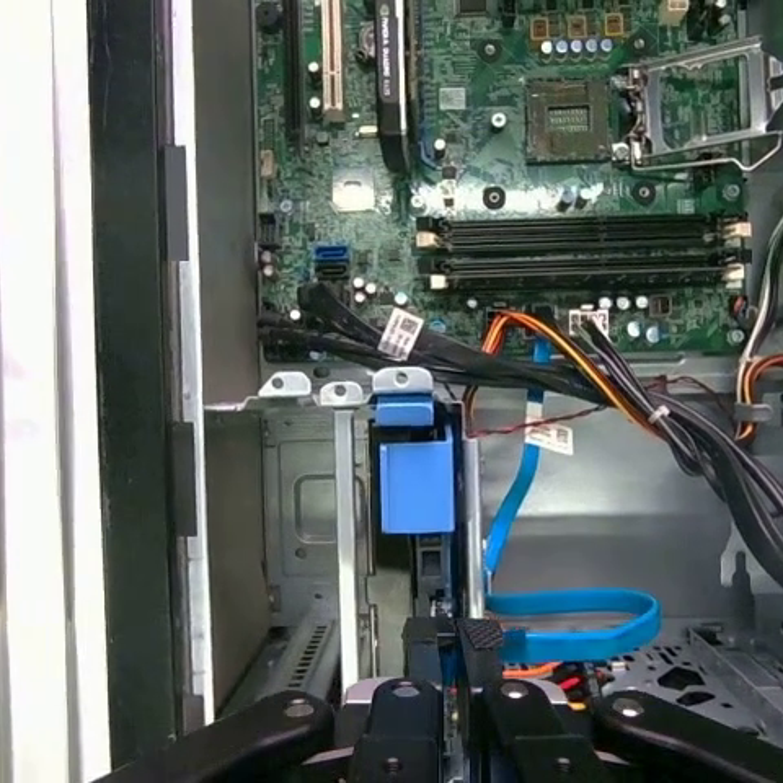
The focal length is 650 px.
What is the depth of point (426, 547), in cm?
19.5
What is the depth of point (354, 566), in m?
0.194
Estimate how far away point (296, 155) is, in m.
0.334
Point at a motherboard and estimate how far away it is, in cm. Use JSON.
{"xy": [452, 172], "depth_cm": 33.0}
